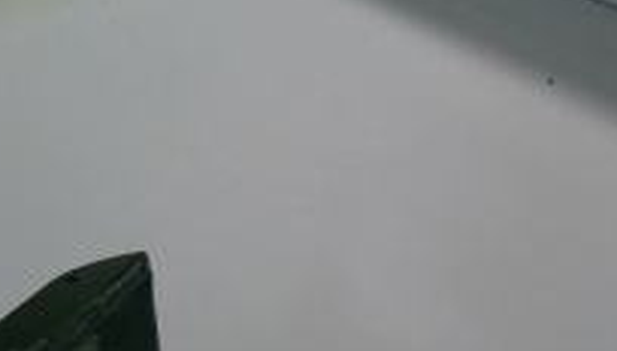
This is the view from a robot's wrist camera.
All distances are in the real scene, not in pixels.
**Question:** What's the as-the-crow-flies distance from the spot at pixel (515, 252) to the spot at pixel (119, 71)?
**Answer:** Roughly 17.2 centimetres.

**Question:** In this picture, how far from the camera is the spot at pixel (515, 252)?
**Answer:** Roughly 17.0 centimetres.

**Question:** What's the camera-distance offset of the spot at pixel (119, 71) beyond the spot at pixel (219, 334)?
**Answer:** Roughly 9.3 centimetres.

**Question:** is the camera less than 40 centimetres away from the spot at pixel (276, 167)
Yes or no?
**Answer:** Yes.

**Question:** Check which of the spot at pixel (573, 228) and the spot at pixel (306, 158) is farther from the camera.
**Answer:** The spot at pixel (306, 158).

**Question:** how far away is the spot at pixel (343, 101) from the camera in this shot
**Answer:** Roughly 22.7 centimetres.

